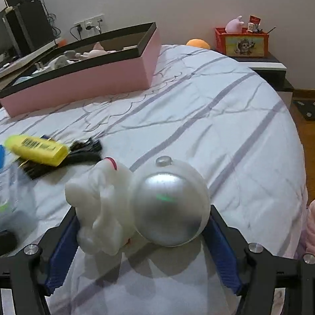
### open gripper how much for the silver dome at (169, 208)? Tell me briefly.
3.8 cm

### Is it the red crate at (242, 43) or the white figurine at (102, 215) that's closer to the camera? Tell me briefly.
Looks like the white figurine.

### Quick one: depth of the silver dome at (169, 208)? Tell me briefly.
Depth: 9.0 cm.

